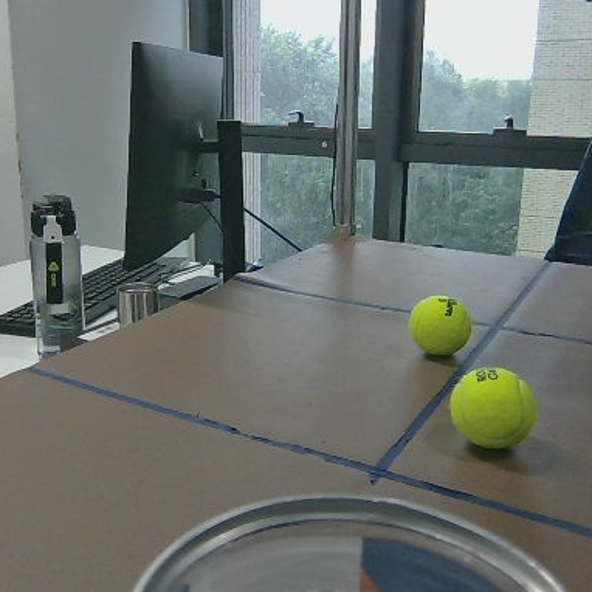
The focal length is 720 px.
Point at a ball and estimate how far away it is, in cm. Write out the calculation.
Pixel: (492, 405)
Edges: (451, 408), (535, 408)
Size in the image = 535 - 451 = 84 px
Actual size ~ 6.7 cm
Distance from the camera = focal length * actual size / size in the image = 720 * 6.7 / 84 = 57.4 cm
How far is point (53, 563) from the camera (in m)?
0.46
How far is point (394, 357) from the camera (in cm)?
80.4
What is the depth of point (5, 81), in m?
2.26
